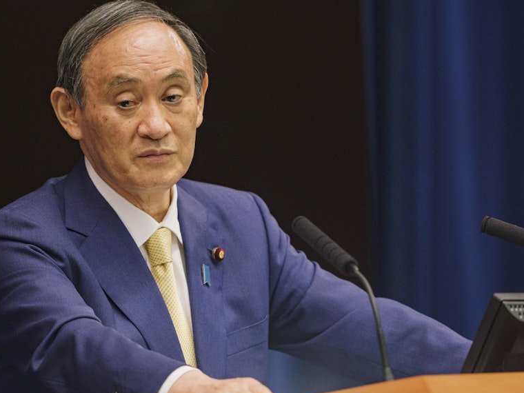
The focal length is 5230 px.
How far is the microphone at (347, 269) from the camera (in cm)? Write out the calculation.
Opposite edges: (295, 217), (393, 379)
True size parallel to the image plane: about 22.8 cm
Apparent size = sqrt((393 - 295)^2 + (379 - 217)^2) = 189 px
Distance from the camera = focal length * true size / apparent size = 5230 * 22.8 / 189 = 630.9 cm
